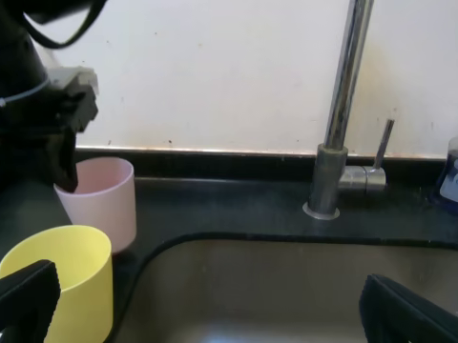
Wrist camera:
Input: Measure the sideways offset of the pink cup at 99,205 from the jaws.
Output: Left 10.4 centimeters.
Input: How much more must the gripper move forward for its fingers to be level with the faucet?
Output: 27.2 centimeters.
Input: What's the distance from the claw tips to the yellow cup at 73,246?
Output: 20.2 centimeters.
